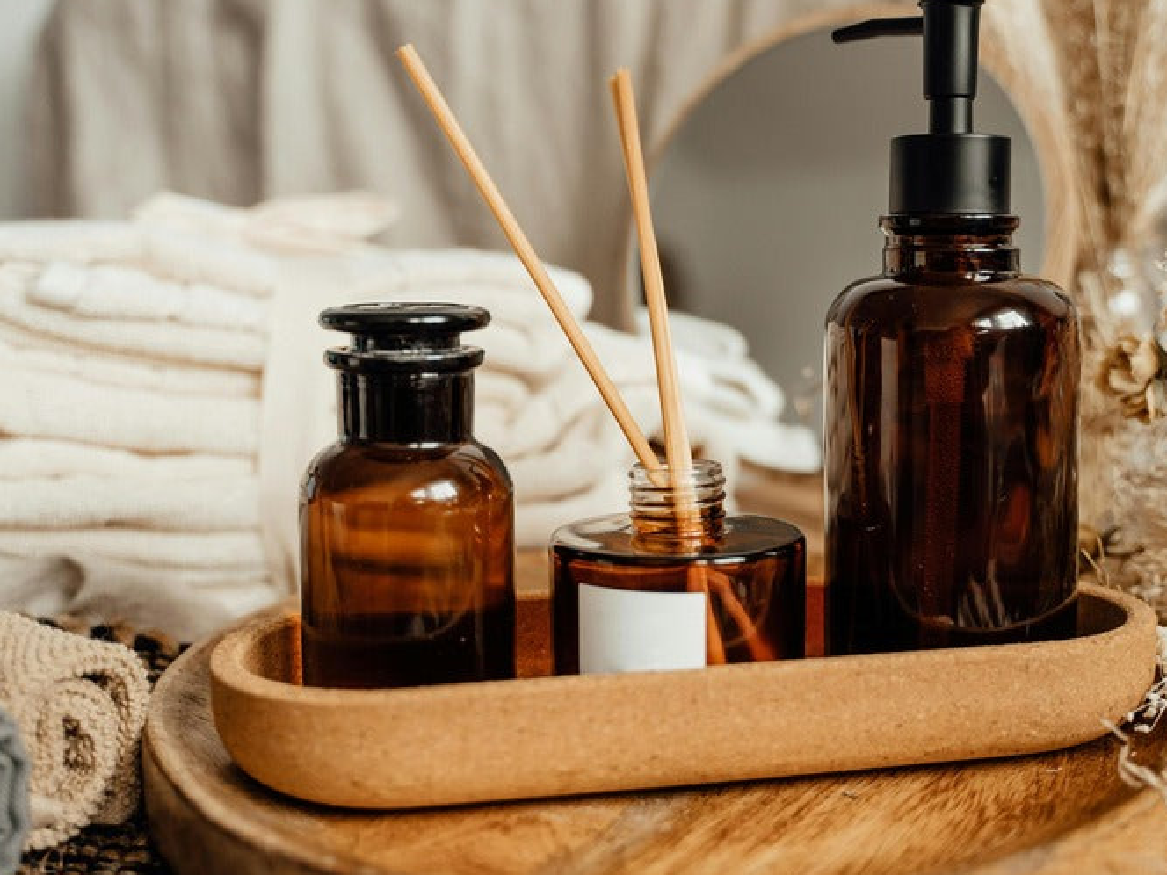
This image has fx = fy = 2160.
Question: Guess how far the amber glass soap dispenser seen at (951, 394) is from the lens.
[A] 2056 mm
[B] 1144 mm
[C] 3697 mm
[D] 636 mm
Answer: [D] 636 mm

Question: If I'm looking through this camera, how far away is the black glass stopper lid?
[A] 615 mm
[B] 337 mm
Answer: [A] 615 mm

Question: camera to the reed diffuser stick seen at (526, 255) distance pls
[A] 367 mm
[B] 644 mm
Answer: [B] 644 mm

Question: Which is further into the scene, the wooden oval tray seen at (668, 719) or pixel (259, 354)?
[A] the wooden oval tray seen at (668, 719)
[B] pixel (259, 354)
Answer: [B] pixel (259, 354)

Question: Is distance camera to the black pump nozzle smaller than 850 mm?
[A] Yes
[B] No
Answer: [A] Yes

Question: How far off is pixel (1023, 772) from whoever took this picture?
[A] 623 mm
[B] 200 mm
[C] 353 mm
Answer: [A] 623 mm

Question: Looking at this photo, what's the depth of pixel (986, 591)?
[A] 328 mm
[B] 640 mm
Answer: [B] 640 mm

